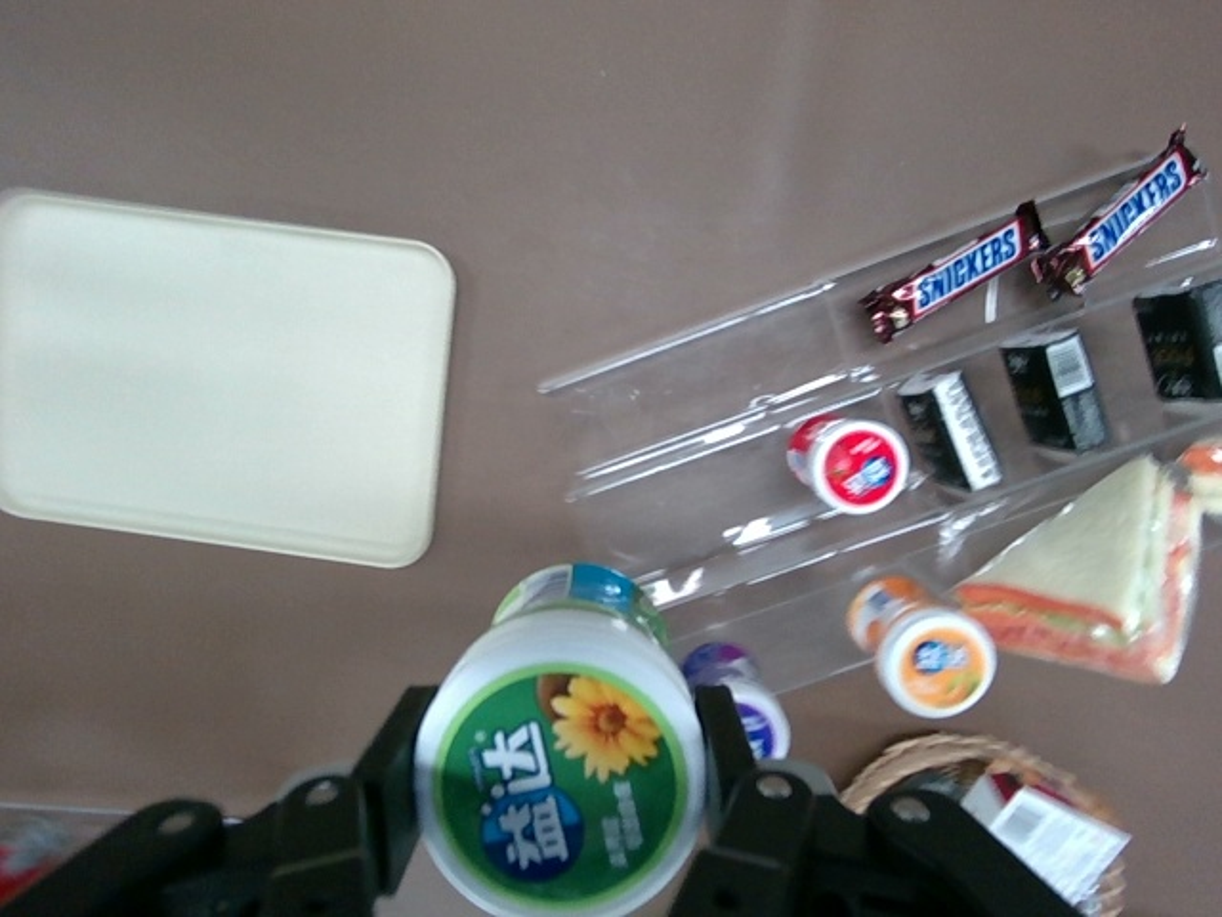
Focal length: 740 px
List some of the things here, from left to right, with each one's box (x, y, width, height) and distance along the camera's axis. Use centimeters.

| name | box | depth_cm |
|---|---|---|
| white plastic tray | [0, 191, 454, 376] | 60.5 |
| clear plastic tray | [540, 181, 682, 511] | 60.2 |
| wicker basket | [840, 734, 285, 183] | 58.6 |
| orange white gum bottle | [848, 577, 149, 141] | 37.6 |
| chocolate bar | [859, 201, 189, 143] | 54.2 |
| black small box | [897, 371, 105, 120] | 45.6 |
| wrapped sandwich | [957, 457, 244, 225] | 36.9 |
| black small box | [1001, 331, 106, 120] | 45.1 |
| chocolate bar | [1031, 126, 176, 174] | 53.6 |
| black small box | [1134, 281, 88, 118] | 45.7 |

